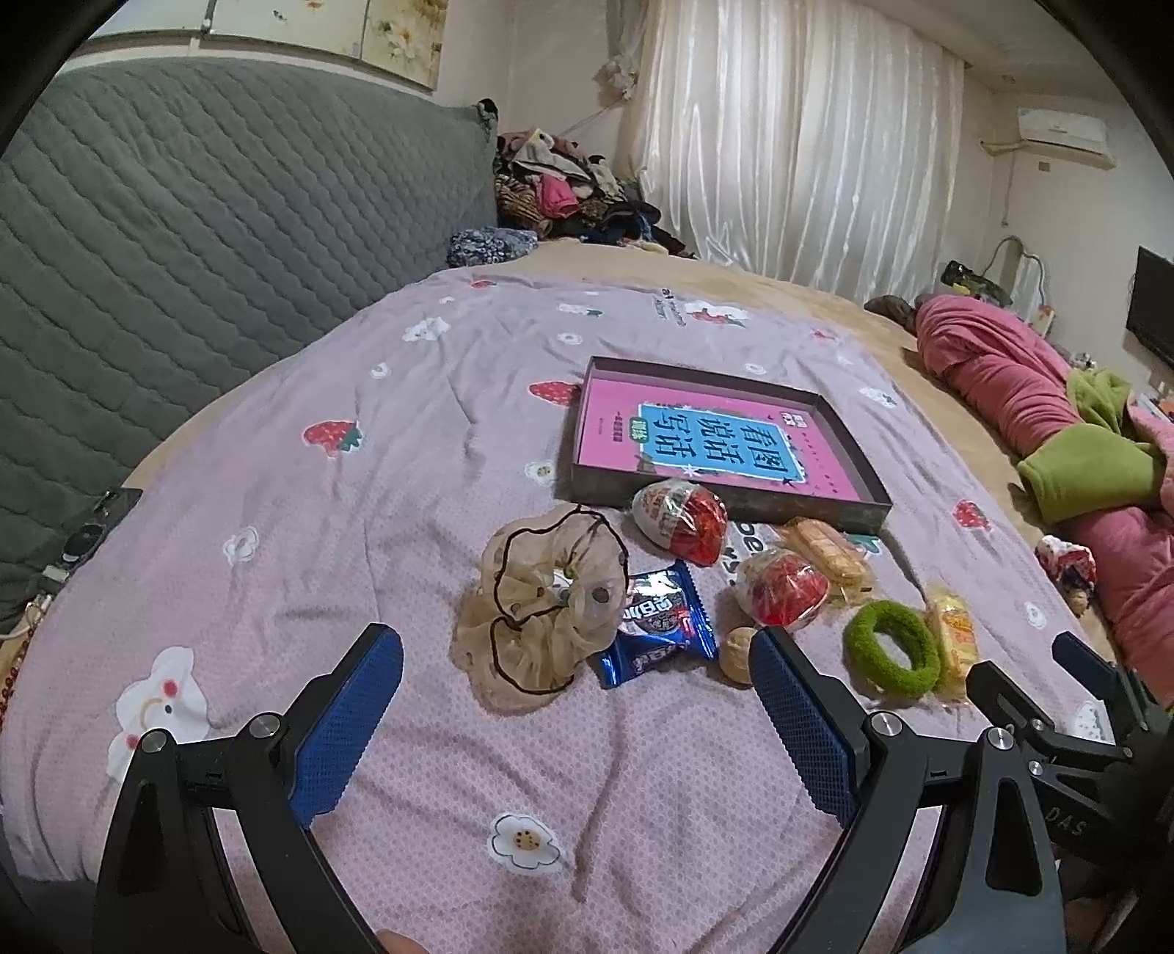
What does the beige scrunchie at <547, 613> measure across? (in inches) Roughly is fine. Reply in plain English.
Side to side, the width of the beige scrunchie at <547, 613> is about 3 inches.
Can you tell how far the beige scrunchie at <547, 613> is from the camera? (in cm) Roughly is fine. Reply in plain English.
Measured from the camera, the beige scrunchie at <547, 613> is 23 centimeters away.
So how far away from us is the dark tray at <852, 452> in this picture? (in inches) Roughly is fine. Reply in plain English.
The dark tray at <852, 452> sits 17 inches from the camera.
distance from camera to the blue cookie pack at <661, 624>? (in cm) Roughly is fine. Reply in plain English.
The blue cookie pack at <661, 624> lies at roughly 25 centimeters from the camera.
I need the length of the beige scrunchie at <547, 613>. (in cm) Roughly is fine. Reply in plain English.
Measured end to end, the beige scrunchie at <547, 613> is approximately 12 centimeters.
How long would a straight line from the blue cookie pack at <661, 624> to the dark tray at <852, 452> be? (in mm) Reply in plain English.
The real-world distance between the blue cookie pack at <661, 624> and the dark tray at <852, 452> is approximately 344 millimeters.
